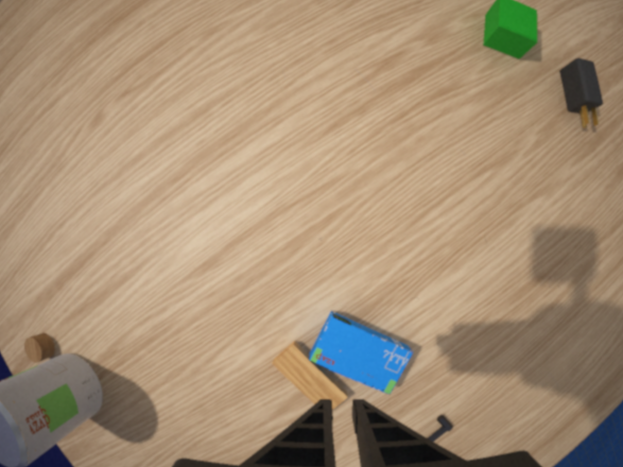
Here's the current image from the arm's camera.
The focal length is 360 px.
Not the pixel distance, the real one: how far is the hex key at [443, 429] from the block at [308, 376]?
13cm
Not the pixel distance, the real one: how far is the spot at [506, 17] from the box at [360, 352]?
30cm
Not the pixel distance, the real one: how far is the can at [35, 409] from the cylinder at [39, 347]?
9cm
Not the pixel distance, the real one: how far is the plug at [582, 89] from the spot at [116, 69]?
44cm
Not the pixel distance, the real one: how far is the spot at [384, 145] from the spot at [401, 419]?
23cm
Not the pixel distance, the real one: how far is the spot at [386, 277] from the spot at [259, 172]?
13cm
